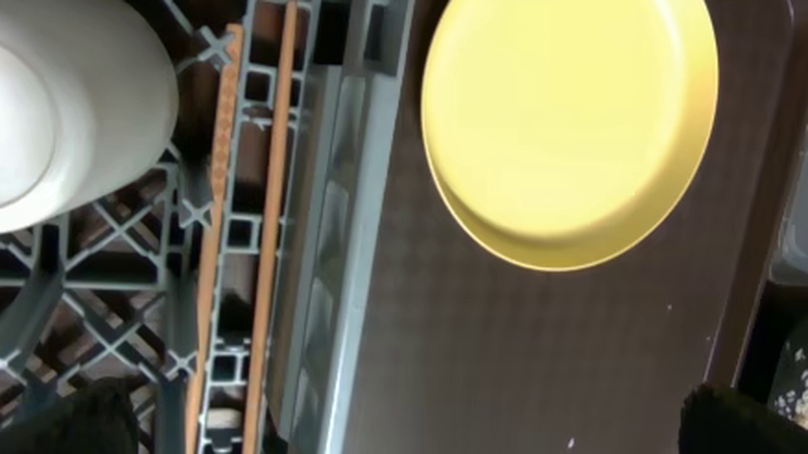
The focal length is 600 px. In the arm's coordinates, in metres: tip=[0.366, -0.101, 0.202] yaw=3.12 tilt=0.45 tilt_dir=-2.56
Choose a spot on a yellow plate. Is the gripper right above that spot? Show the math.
Yellow plate: at (572, 72)
Where the gripper would land: (242, 194)
Gap right in the image ≈ 0.179 m
Gap up in the image ≈ 0.056 m
Image right, in the arm's axes = (cos(yaw), sin(yaw)) = (cos(3.12), sin(3.12)) = (-1.000, 0.022)
Image up, in the arm's axes = (-sin(yaw), cos(yaw)) = (-0.022, -1.000)
Move = gap right × image right + gap up × image up = 0.179 × (-1.000, 0.022) + 0.056 × (-0.022, -1.000) = (-0.180, -0.052) m
New position = tip + move = (0.366, -0.101) + (-0.180, -0.052) = (0.186, -0.153) m
Distance to move = √((-0.180)² + (-0.052)²) = 0.187 m
Lined up (within 0.02 m)? 0.187 ≥ 0.02, so no
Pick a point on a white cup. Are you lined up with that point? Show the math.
White cup: at (2, 93)
Where the gripper would land: (242, 194)
Gap right in the image ≈ -0.066 m
Gap up in the image ≈ 0.049 m
Image right, in the arm's axes = (cos(yaw), sin(yaw)) = (cos(3.12), sin(3.12)) = (-1.000, 0.022)
Image up, in the arm's axes = (-sin(yaw), cos(yaw)) = (-0.022, -1.000)
Move = gap right × image right + gap up × image up = -0.066 × (-1.000, 0.022) + 0.049 × (-0.022, -1.000) = (0.065, -0.050) m
New position = tip + move = (0.366, -0.101) + (0.065, -0.050) = (0.431, -0.151) m
Distance to move = √(0.065² + (-0.050)²) = 0.082 m
Lined up (within 0.02 m)? 0.082 ≥ 0.02, so no
